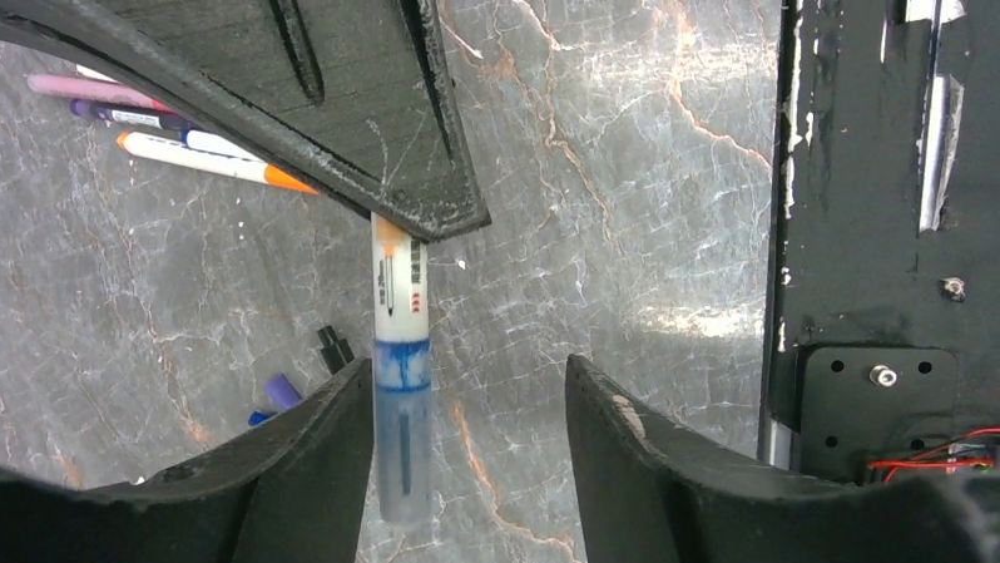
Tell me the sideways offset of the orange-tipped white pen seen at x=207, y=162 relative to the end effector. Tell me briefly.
14.8 centimetres left or so.
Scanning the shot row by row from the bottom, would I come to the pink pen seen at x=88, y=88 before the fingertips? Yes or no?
No.
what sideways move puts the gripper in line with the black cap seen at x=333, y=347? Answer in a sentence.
It comes to 7.8 centimetres left.
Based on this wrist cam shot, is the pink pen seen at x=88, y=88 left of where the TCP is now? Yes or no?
yes
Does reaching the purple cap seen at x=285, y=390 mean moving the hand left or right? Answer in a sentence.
That's left.
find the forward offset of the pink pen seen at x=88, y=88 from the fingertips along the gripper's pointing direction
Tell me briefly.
20.9 centimetres more.
